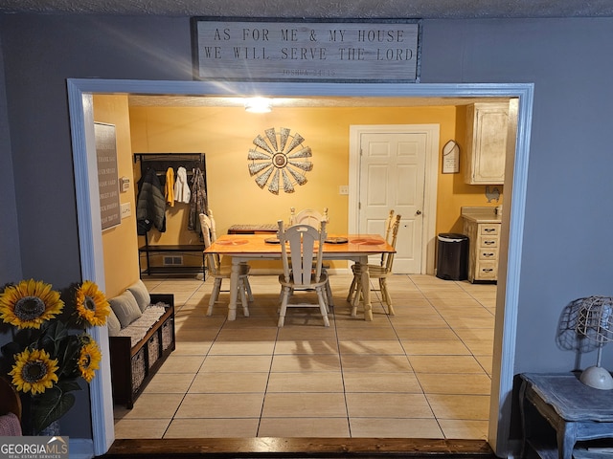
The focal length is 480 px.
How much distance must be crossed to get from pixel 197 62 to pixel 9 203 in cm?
109

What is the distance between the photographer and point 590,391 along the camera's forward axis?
7.22ft

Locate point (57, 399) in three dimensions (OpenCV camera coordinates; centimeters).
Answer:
(-111, 76, 213)

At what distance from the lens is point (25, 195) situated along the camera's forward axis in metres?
2.26

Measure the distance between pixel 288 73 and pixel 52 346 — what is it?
1.66 metres

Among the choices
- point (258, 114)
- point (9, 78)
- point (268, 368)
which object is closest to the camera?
point (9, 78)

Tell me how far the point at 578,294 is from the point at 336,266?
4.26 m

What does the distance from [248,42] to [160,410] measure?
2196 mm

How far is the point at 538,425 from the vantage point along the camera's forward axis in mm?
2416

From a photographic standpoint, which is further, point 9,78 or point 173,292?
point 173,292

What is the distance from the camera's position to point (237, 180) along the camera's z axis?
6.32 meters

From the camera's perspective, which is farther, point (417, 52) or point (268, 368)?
point (268, 368)

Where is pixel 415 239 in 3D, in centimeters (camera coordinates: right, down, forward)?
(145, 13, 638)

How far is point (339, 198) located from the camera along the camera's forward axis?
20.8 feet

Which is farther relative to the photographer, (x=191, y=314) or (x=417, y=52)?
(x=191, y=314)

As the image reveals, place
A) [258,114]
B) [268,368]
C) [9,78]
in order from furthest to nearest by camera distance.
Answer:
[258,114] → [268,368] → [9,78]

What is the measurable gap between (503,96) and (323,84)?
2.72 ft

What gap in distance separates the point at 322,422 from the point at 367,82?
190 cm

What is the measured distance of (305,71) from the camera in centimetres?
220

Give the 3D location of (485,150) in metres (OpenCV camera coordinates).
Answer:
(2.19, -0.97, 5.87)

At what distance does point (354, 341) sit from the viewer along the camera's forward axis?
402 cm

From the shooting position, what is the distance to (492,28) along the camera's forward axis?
216 cm

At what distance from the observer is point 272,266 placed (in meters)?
6.48
